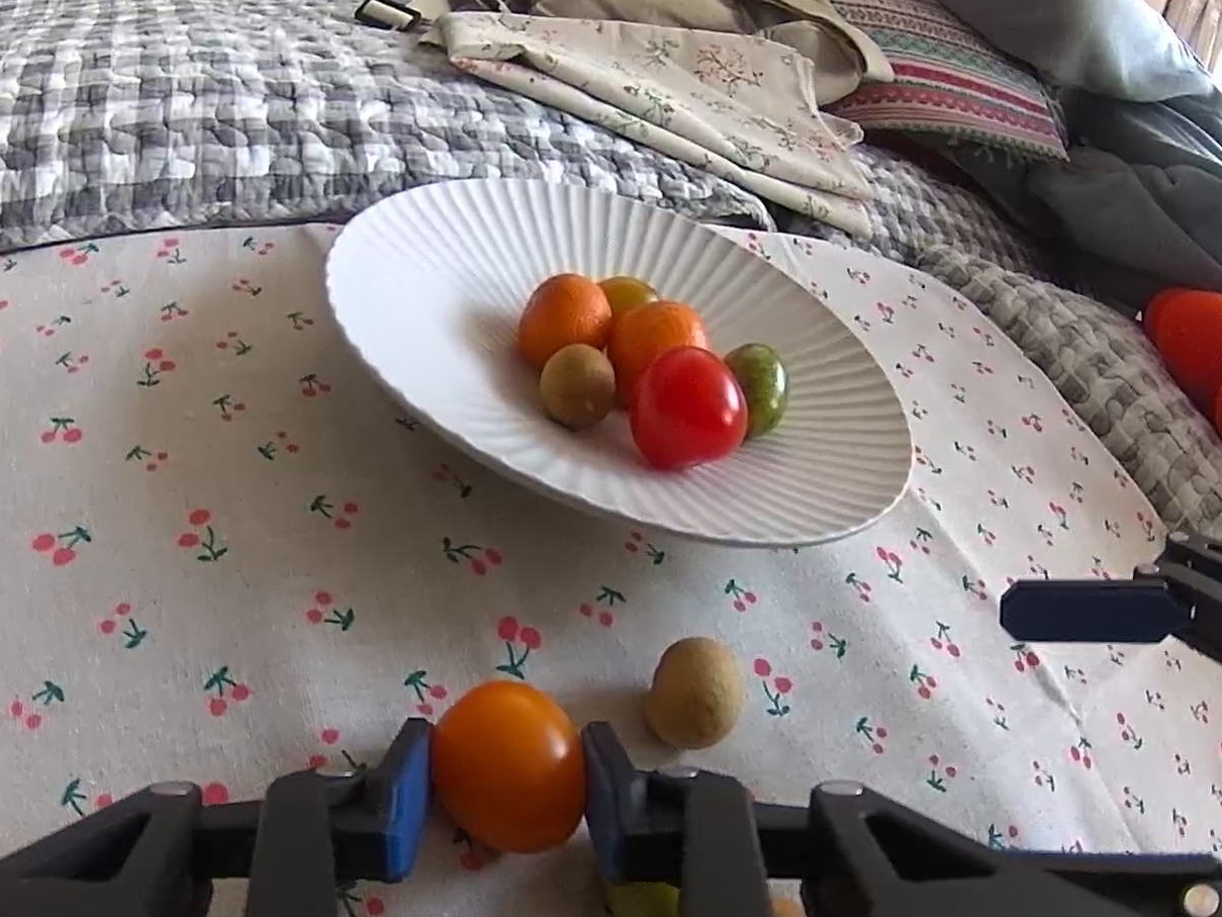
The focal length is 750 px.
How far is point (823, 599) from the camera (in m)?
0.233
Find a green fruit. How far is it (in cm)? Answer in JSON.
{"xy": [757, 366], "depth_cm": 24.8}
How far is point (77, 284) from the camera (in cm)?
25.3
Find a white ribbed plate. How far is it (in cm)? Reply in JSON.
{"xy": [431, 275], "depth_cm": 26.0}
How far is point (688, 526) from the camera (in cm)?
18.2
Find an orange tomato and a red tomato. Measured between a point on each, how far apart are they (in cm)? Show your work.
Orange tomato: at (504, 754), depth ≈ 13.4 cm
Red tomato: at (689, 411), depth ≈ 21.9 cm
Gap in the image plane ≈ 9.7 cm
Depth gap = 21.9 - 13.4 = 8.5 cm
Total distance = √(gap in the image plane² + depth gap²) = √(9.7² + 8.5²) = 12.9 cm
